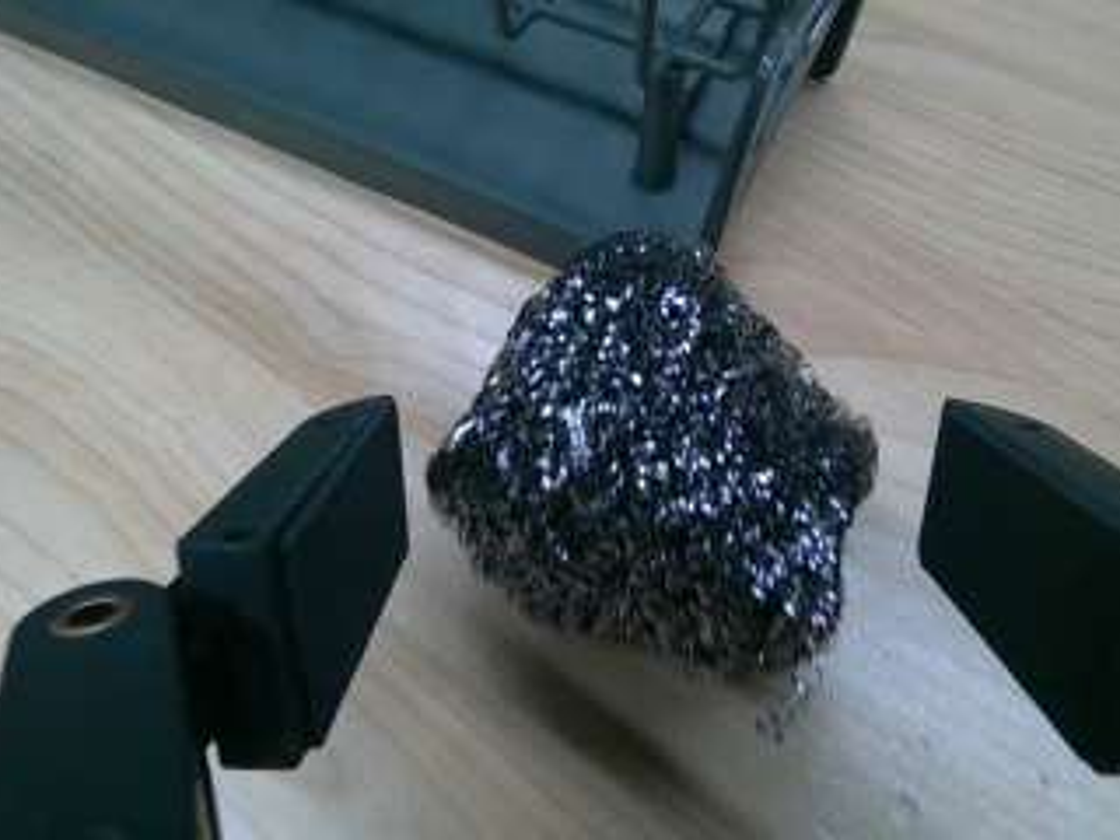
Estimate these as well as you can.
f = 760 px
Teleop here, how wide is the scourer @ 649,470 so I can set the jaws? 57mm
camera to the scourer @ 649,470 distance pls 91mm
